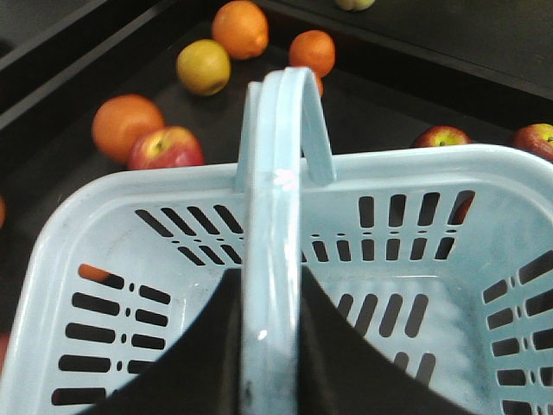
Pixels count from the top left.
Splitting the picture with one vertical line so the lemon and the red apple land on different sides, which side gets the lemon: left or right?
left
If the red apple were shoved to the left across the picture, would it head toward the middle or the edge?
the middle
